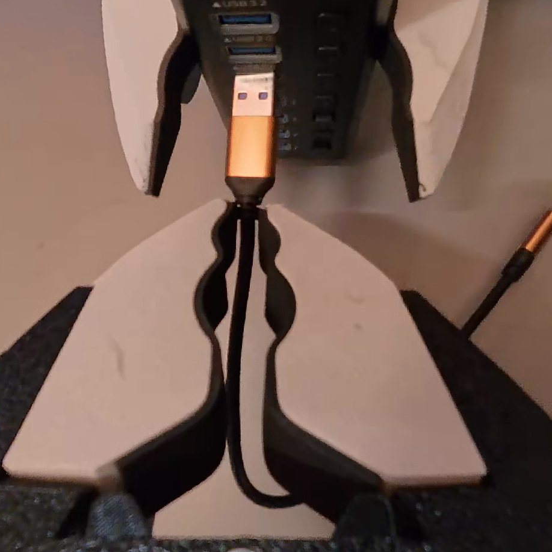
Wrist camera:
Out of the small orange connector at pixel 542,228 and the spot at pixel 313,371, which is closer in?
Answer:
Closer: the spot at pixel 313,371
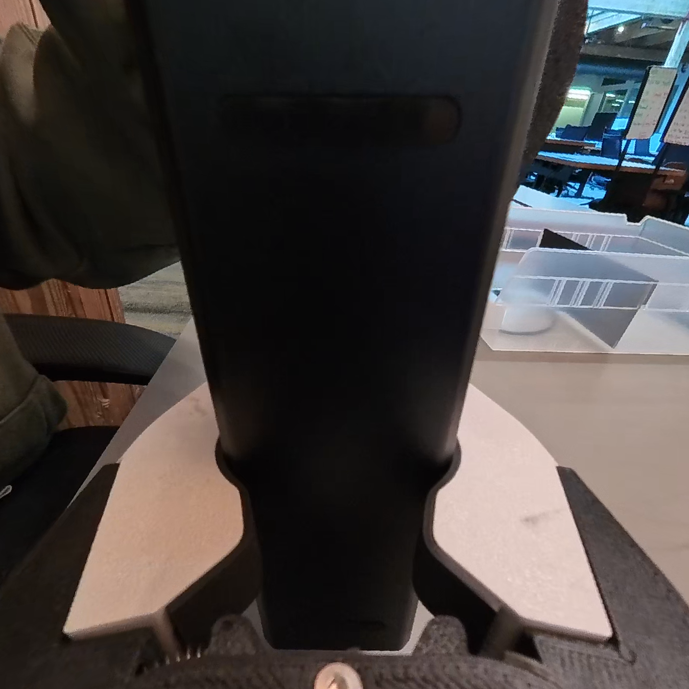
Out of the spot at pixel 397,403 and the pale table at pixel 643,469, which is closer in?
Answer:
Closer: the spot at pixel 397,403
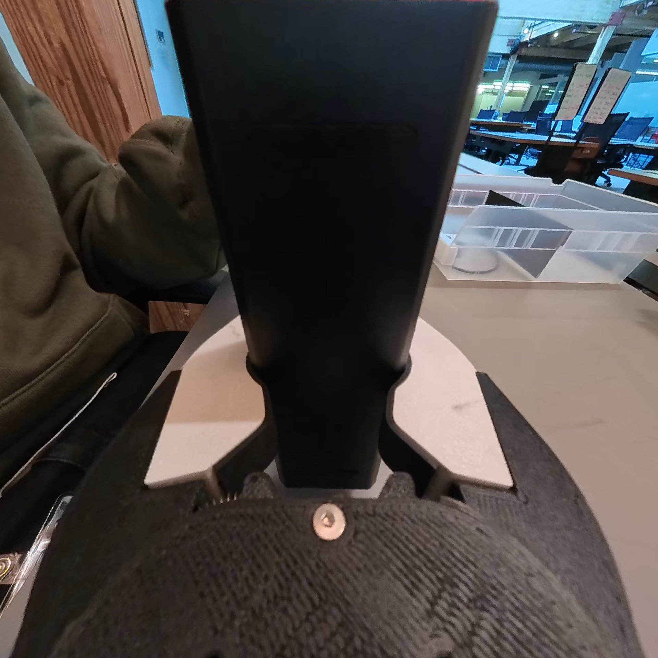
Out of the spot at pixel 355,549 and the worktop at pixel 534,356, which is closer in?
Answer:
Closer: the spot at pixel 355,549
